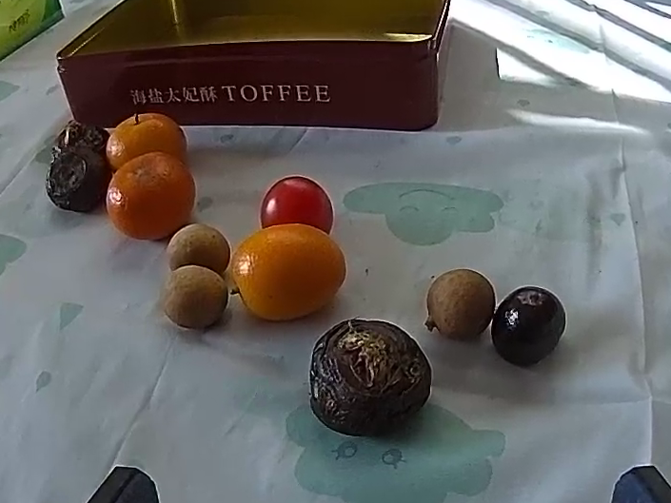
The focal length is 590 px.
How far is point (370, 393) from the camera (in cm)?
17.4
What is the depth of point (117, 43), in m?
0.36
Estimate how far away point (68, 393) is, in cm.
19.8
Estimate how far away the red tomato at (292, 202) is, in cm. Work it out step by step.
True size: about 2.8 cm
Edges: (263, 200), (331, 205)
Size in the image = sqrt((331 - 263)^2 + (205 - 200)^2) = 68 px
Depth = focal length * true size / size in the image = 590 * 2.8 / 68 = 24.3 cm
